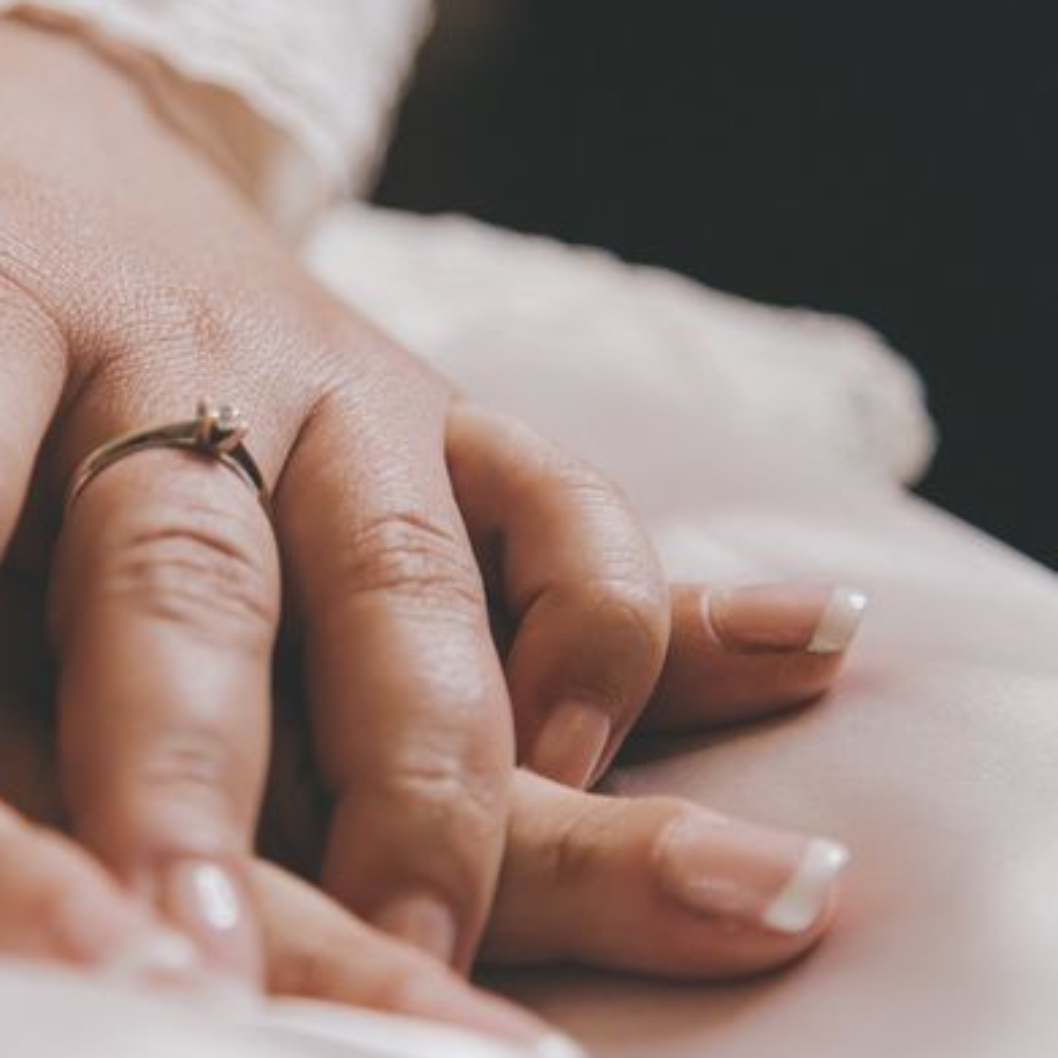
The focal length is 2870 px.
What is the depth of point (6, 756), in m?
0.26
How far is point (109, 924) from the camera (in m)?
0.22
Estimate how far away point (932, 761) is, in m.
0.27
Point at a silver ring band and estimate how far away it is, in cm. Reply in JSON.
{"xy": [182, 437], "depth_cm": 26.8}
